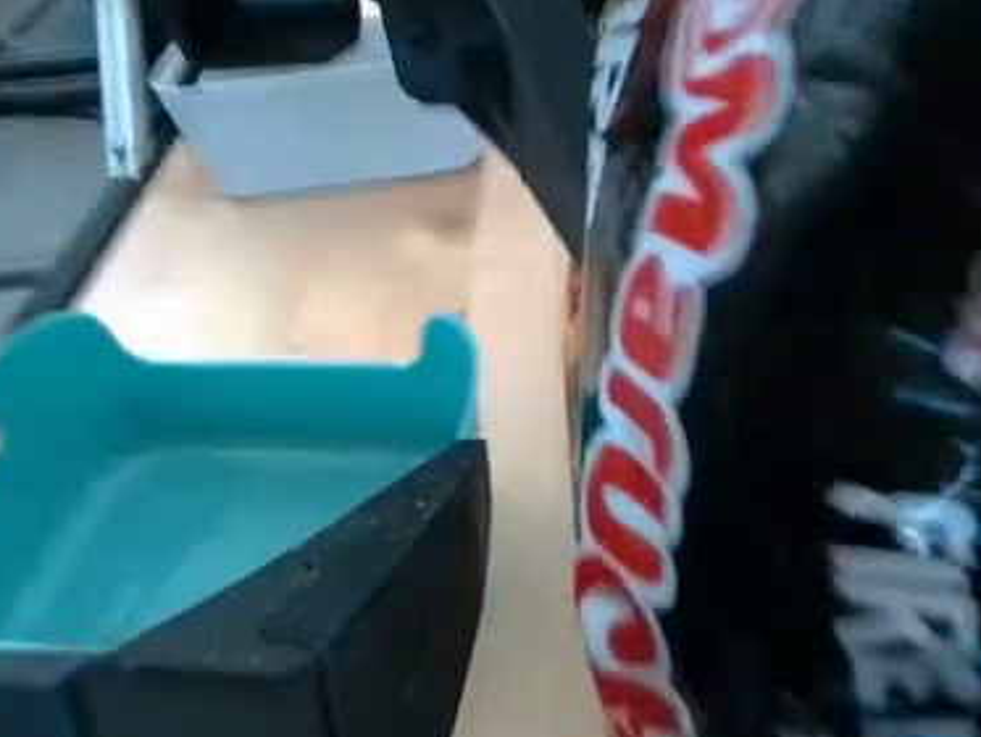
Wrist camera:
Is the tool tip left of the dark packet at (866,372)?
yes
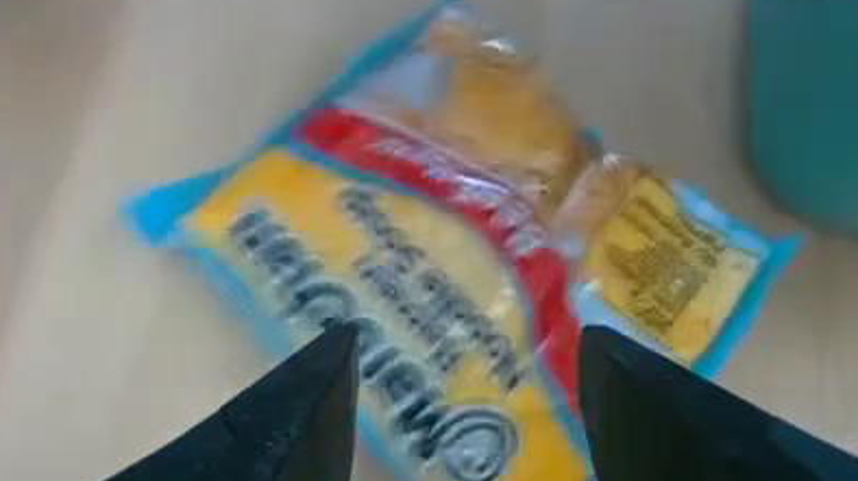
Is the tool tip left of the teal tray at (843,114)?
yes
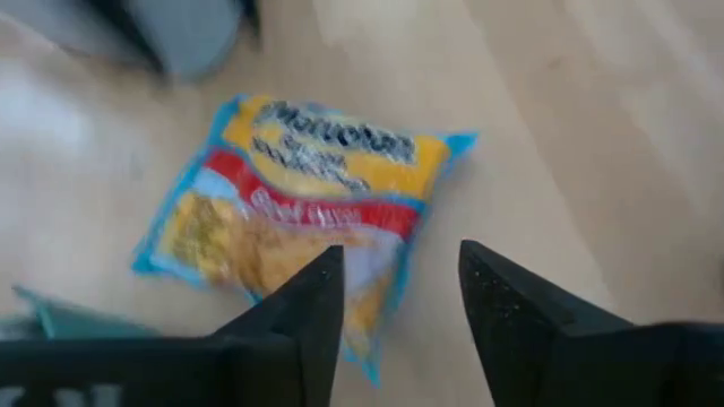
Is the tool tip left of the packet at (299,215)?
no
